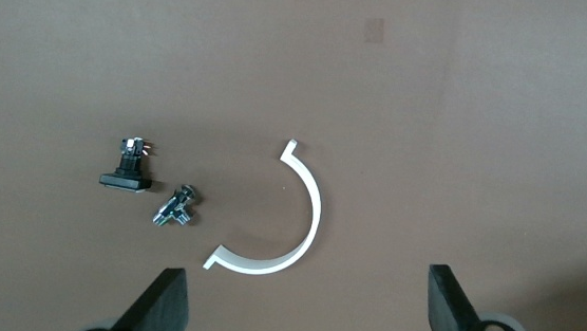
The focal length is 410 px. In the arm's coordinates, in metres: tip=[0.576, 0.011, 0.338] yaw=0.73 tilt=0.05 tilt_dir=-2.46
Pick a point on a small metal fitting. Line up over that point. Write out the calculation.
Small metal fitting: pixel (177, 207)
Going straight down, the gripper lands at: (341, 147)
Error right in the image ≈ -0.204 m
Error up in the image ≈ -0.070 m
Image right, in the arm's axes = (cos(yaw), sin(yaw)) = (cos(0.73), sin(0.73)) = (0.745, 0.667)
Image up, in the arm's axes = (-sin(yaw), cos(yaw)) = (-0.667, 0.745)
Move = error right × image right + error up × image up = -0.204 × (0.745, 0.667) + (-0.070) × (-0.667, 0.745) = (-0.105, -0.188) m
Goal = tip + move = (0.576, 0.011) + (-0.105, -0.188) = (0.471, -0.177) m
Distance to move = √((-0.105)² + (-0.188)²) = 0.215 m
Lined up before moving (within 0.02 m)? 0.215 ≥ 0.02, so no
